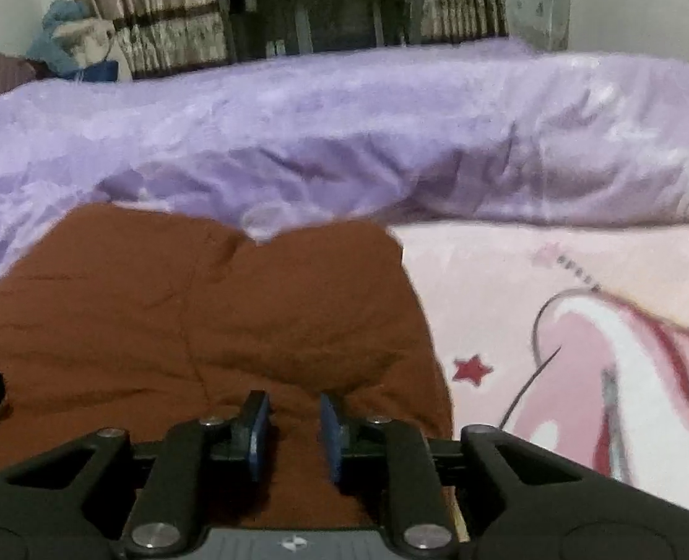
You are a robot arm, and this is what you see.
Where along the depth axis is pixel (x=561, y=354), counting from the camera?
Maybe 277 mm.
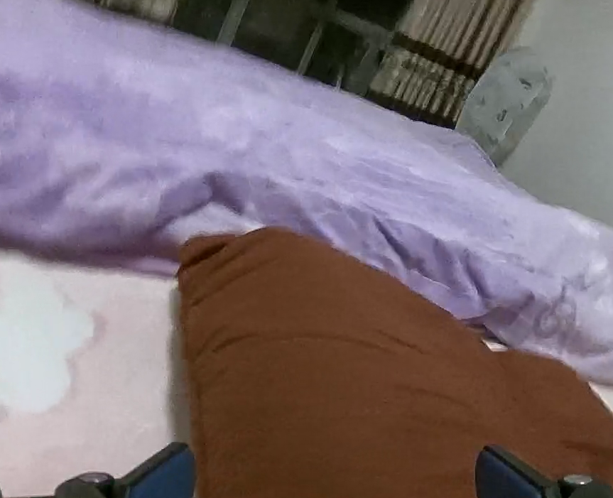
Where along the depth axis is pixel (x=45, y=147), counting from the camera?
Maybe 451 mm.
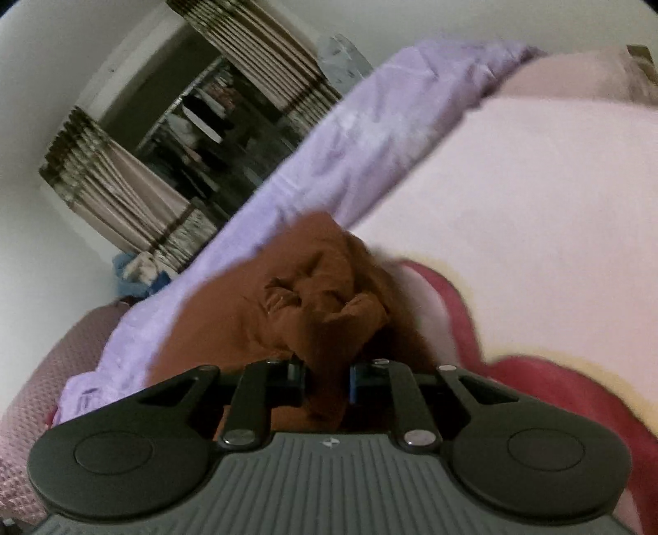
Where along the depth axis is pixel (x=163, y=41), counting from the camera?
Maybe 1783 mm.
